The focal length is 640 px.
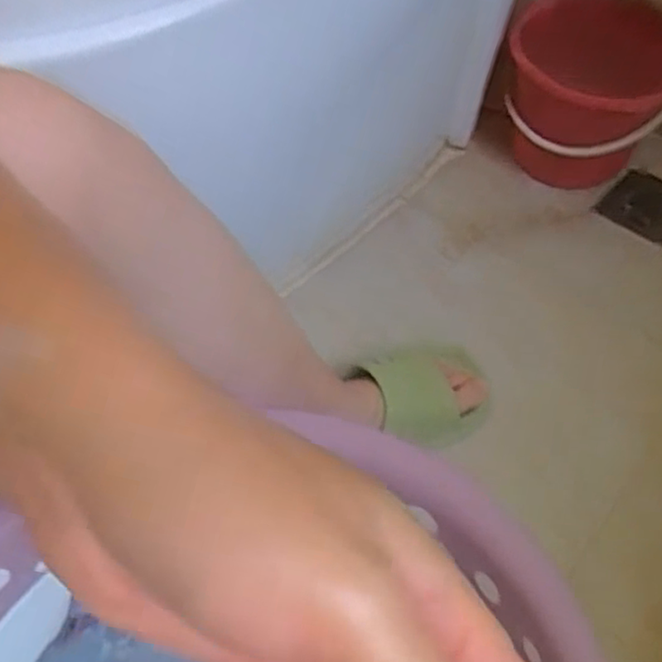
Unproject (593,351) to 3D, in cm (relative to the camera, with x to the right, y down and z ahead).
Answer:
(30.8, 2.4, 73.5)

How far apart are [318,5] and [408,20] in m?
0.089

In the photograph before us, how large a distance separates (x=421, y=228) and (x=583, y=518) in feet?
1.263

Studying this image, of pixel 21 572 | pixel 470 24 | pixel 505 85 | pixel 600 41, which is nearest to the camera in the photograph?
pixel 21 572

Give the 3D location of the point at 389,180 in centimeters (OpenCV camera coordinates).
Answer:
(7.4, -18.6, 80.1)

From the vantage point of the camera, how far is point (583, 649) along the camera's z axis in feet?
1.224

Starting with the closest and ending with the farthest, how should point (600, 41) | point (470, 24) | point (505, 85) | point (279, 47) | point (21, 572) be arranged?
point (21, 572)
point (279, 47)
point (470, 24)
point (600, 41)
point (505, 85)

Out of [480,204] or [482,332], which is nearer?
[482,332]

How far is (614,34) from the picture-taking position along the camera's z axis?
29.67 inches

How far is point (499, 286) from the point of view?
77.0 cm

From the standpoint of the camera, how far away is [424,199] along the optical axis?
32.37 inches

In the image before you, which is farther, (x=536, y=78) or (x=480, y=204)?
(x=480, y=204)

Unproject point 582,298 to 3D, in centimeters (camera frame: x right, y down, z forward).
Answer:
(30.8, -3.9, 77.2)

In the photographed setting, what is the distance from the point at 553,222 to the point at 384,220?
0.221m

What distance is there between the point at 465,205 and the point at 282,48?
0.319m

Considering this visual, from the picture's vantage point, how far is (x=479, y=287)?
0.767m

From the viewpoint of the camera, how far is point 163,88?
0.670 m

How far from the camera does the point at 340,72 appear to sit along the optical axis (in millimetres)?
623

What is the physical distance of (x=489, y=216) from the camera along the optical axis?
0.812 metres

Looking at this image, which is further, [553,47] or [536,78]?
[553,47]

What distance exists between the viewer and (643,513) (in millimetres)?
618

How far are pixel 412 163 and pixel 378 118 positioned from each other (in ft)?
0.381

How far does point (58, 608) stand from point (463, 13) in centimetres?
65.9
